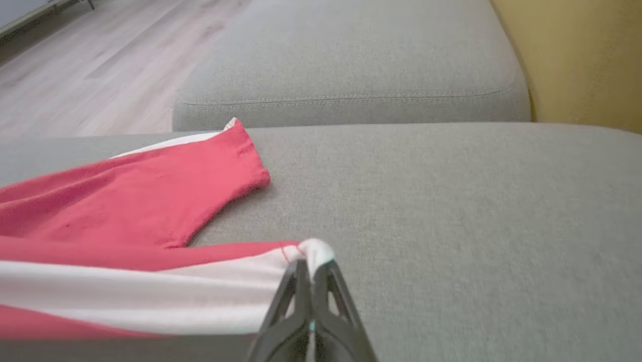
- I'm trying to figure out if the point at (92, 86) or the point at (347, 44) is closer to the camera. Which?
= point at (347, 44)
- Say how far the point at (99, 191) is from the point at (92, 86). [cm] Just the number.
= 156.4
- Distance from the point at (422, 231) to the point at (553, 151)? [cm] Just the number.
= 17.2
